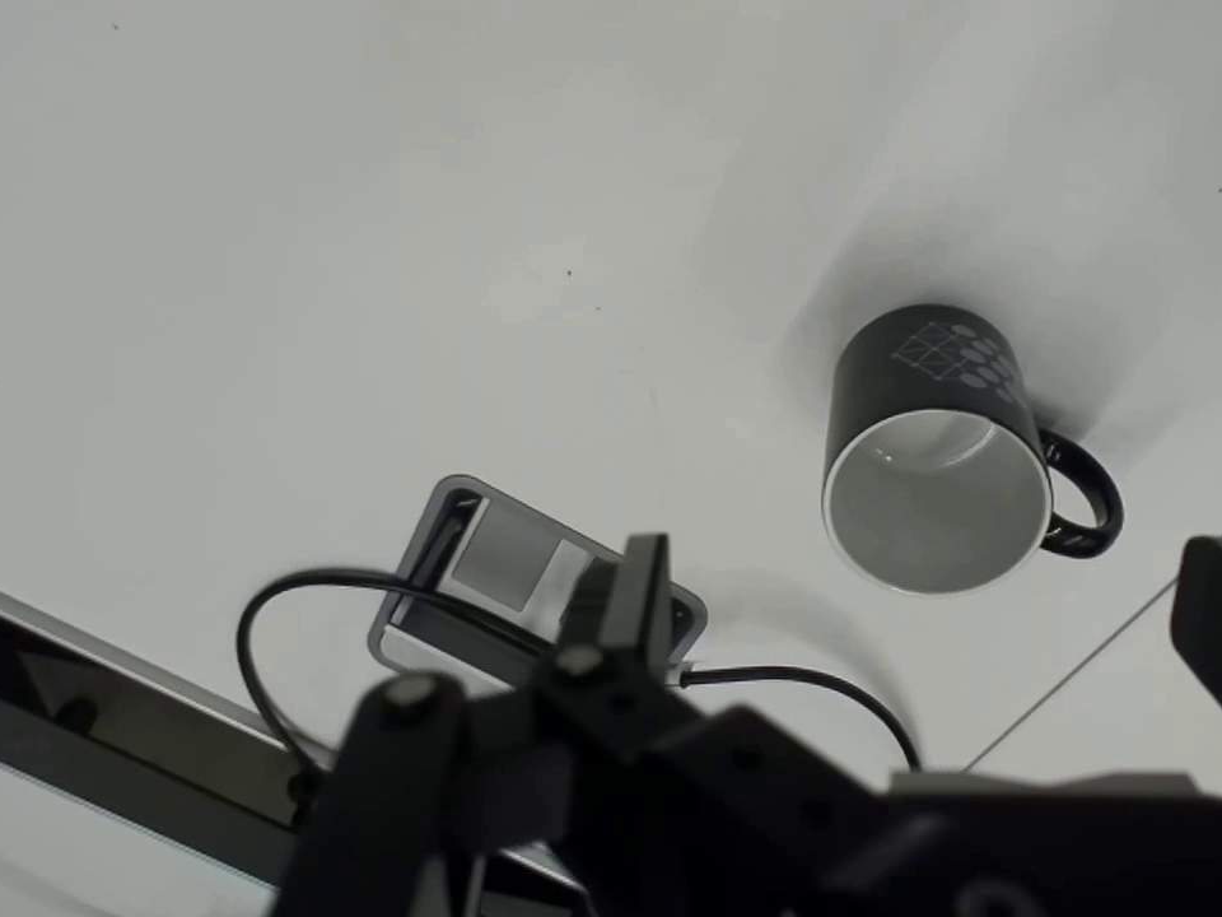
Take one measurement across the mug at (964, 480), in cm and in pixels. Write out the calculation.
Actual size ≈ 12.1 cm
Opposite edges: (917, 305), (991, 581)
Size in the image = sqrt((991 - 917)^2 + (581 - 305)^2) = 286 px
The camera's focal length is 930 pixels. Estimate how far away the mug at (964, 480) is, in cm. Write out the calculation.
Distance from the camera = focal length * actual size / size in the image = 930 * 12.1 / 286 = 39.3 cm
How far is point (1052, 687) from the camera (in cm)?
50.9
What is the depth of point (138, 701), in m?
0.62
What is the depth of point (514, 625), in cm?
53.4
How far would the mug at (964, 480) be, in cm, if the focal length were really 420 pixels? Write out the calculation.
Distance from the camera = focal length * actual size / size in the image = 420 * 12.1 / 286 = 17.8 cm
